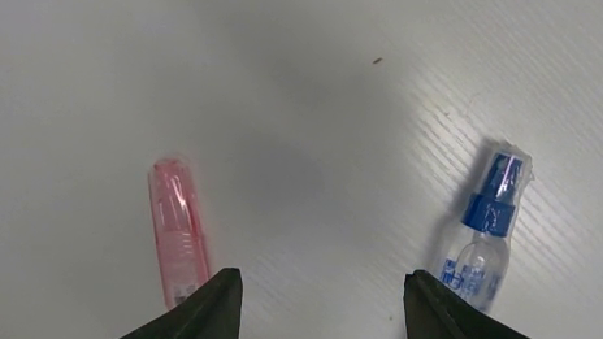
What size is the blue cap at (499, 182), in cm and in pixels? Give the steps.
Physical size ~ 3.9 cm
Edges: (483, 232), (509, 153)
Apparent size = sqrt((509 - 483)**2 + (232 - 153)**2) = 83 px
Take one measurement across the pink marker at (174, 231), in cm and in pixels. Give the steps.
Physical size ~ 2.4 cm
Edges: (155, 235), (200, 228)
Apparent size = sqrt((200 - 155)**2 + (235 - 228)**2) = 46 px
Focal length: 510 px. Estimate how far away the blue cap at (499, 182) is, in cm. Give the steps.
Depth = focal length * physical size / apparent size = 510 * 3.9 / 83 = 24.0 cm
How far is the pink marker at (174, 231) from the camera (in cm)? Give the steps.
Depth = focal length * physical size / apparent size = 510 * 2.4 / 46 = 26.6 cm
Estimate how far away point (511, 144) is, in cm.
25.5
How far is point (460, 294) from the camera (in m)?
0.245
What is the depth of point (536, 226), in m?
0.263
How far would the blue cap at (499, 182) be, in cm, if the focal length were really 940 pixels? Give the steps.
Depth = focal length * physical size / apparent size = 940 * 3.9 / 83 = 44.2 cm
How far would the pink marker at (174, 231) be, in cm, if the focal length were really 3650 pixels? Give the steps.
Depth = focal length * physical size / apparent size = 3650 * 2.4 / 46 = 190.4 cm
